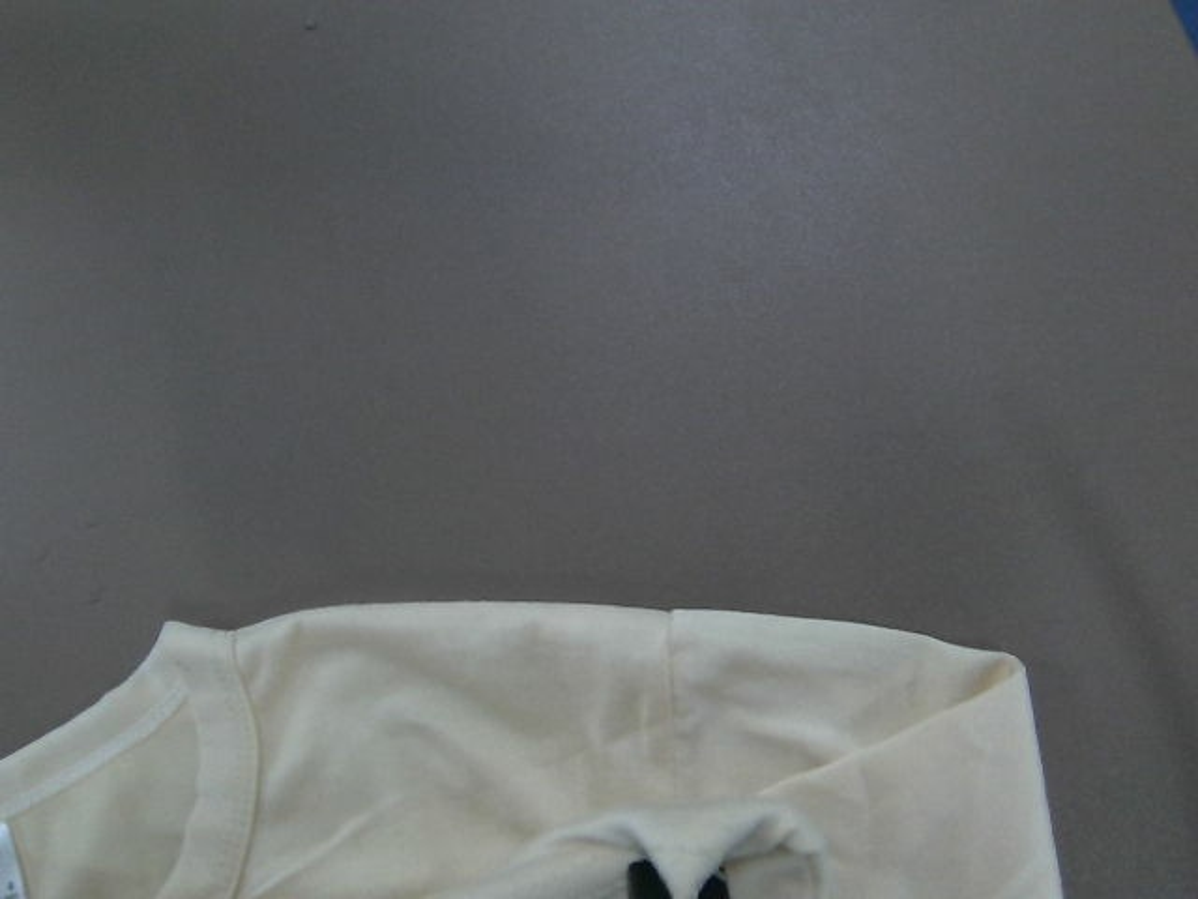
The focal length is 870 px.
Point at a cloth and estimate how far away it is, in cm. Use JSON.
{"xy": [463, 750], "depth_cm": 21.7}
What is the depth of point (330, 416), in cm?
23.8
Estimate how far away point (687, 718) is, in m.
0.207
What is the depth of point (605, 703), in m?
0.211
